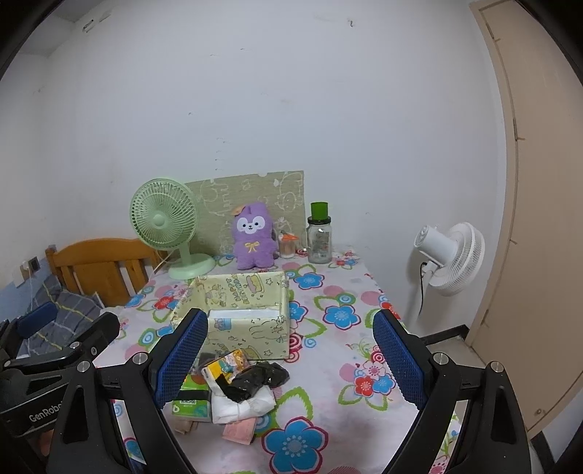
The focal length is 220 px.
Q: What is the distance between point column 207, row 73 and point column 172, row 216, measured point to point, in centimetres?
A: Roughly 53.7 centimetres in a straight line.
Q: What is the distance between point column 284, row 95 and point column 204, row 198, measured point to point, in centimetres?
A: Roughly 46.0 centimetres in a straight line.
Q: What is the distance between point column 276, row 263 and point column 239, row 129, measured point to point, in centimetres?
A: Roughly 47.0 centimetres in a straight line.
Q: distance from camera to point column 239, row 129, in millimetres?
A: It's 667 millimetres away.
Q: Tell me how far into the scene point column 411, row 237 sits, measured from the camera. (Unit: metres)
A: Maybe 0.833 metres.
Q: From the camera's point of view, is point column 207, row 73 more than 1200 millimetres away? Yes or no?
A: no
